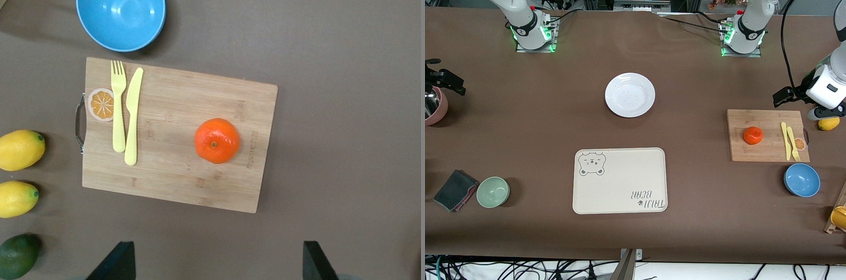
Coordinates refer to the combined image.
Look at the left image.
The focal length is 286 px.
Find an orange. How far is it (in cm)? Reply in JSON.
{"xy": [217, 140], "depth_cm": 44.2}
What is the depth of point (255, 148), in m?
0.501
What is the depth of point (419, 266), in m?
0.553
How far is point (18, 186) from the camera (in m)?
0.498
